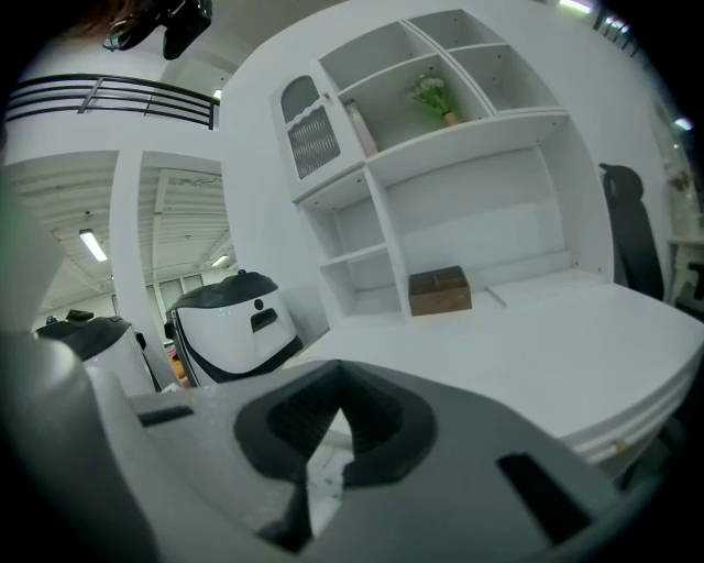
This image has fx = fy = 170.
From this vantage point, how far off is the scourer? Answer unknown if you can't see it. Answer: unknown
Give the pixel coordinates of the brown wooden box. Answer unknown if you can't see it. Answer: column 440, row 290
